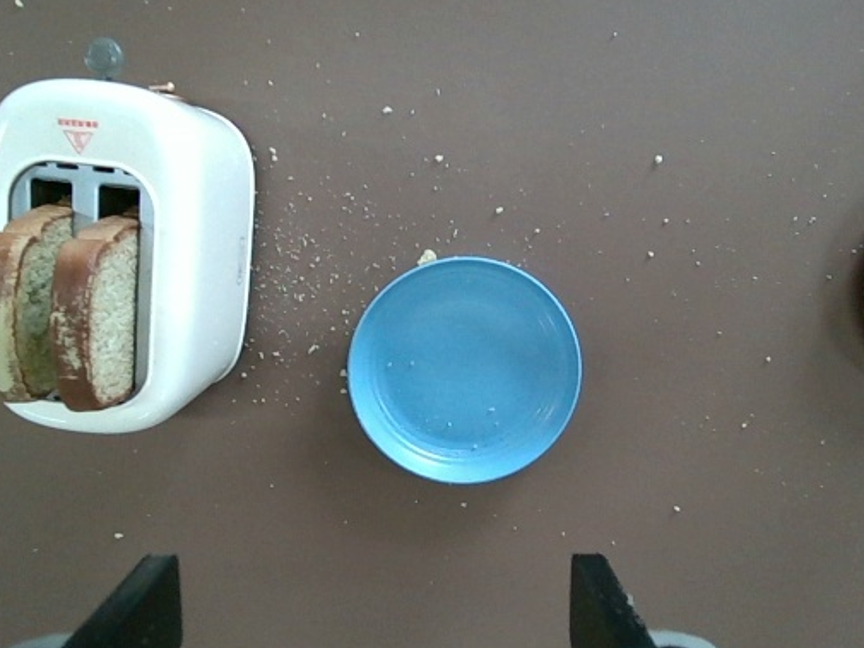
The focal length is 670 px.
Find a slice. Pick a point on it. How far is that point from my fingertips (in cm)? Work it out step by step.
Where the fingertips would meet: pixel (378, 569), depth ≈ 16.4 cm
Slice: pixel (93, 320), depth ≈ 34.9 cm
Forward = object depth − fingertip depth = 34.9 − 16.4 = 18.5 cm
Right of the fingertips ≈ -16.2 cm
Down from the fingertips ≈ -6.1 cm
Straight-line distance = √(forward² + right² + down²) = √(18.5² + (-16.2)² + (-6.1)²) = 25.3 cm
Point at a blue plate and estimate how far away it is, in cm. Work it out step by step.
Position in the image: (466, 353)
Opposite edges: (383, 451), (545, 289)
Span in the image = √((545 − 383)² + (451 − 289)²) = 229 px
Actual span ≈ 19.4 cm
Depth = focal length × actual span ÷ span in the image = 670 × 19.4 ÷ 229 = 56.8 cm
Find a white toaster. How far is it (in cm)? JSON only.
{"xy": [112, 147], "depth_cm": 39.0}
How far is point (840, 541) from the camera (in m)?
0.614
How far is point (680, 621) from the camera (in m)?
0.626
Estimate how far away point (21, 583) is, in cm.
61.1
